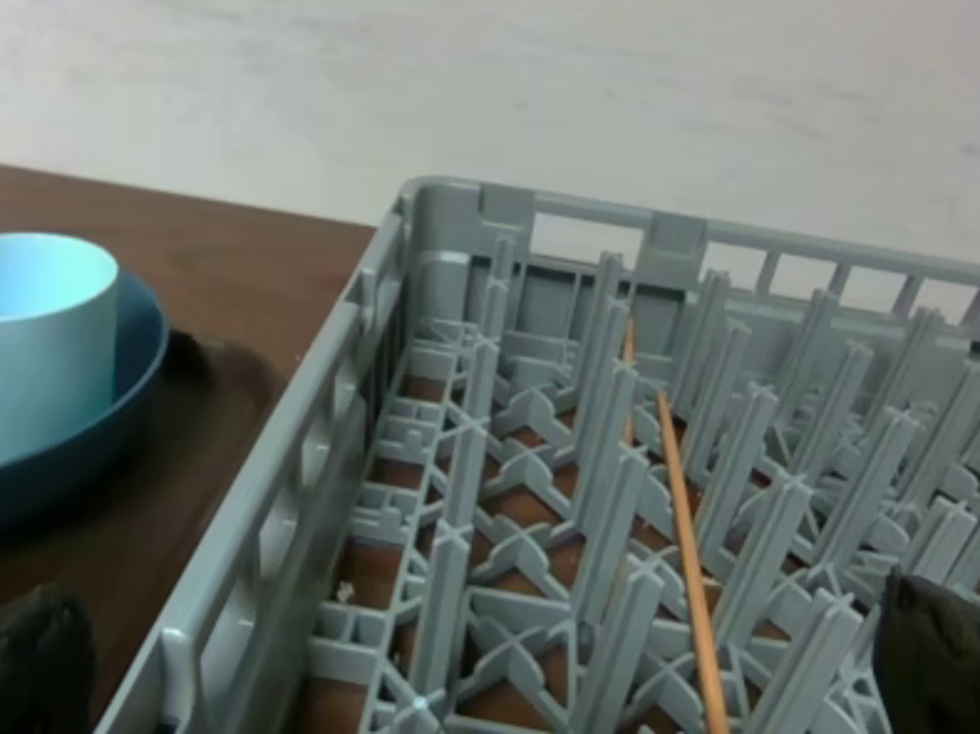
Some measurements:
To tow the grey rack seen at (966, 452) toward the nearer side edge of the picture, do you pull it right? yes
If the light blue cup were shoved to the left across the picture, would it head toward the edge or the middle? the edge
